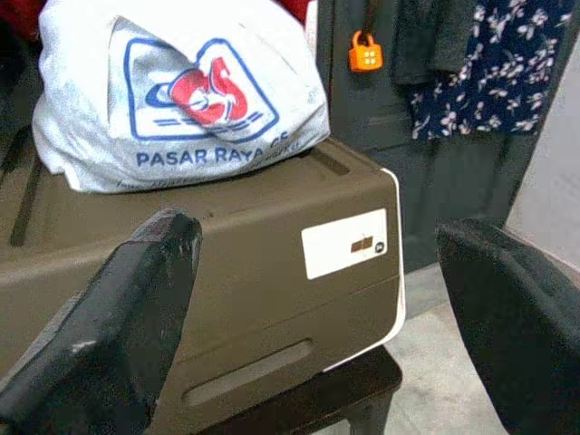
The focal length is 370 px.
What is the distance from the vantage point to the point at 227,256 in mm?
332

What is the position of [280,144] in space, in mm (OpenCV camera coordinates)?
(-11, -81, 423)

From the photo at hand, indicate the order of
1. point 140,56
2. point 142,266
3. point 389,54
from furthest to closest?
point 389,54 > point 140,56 > point 142,266

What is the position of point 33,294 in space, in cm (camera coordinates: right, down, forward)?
(-19.2, 5.9, 27.6)

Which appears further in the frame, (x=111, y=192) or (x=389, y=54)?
(x=389, y=54)

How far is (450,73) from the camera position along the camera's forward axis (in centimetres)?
86.4

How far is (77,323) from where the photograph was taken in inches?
2.23

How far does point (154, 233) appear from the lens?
8.0 centimetres

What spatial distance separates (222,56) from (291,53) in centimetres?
10.1

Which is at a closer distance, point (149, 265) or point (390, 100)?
point (149, 265)

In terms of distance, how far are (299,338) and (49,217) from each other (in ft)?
0.912

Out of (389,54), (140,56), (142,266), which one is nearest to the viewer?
(142,266)

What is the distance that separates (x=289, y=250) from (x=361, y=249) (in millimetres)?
86

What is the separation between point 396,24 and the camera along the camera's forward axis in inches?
31.96

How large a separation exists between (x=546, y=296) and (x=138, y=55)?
381mm

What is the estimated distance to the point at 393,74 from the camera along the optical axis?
2.866 ft

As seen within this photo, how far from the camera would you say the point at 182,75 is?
0.365 metres

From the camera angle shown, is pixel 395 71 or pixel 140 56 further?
pixel 395 71

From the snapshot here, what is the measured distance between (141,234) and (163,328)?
21 millimetres

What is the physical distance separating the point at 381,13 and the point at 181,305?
86.3 centimetres

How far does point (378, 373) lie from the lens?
0.525 meters

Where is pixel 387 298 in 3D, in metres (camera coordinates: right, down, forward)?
(0.115, 0.098, 0.435)

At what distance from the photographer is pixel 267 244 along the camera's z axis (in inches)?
13.66
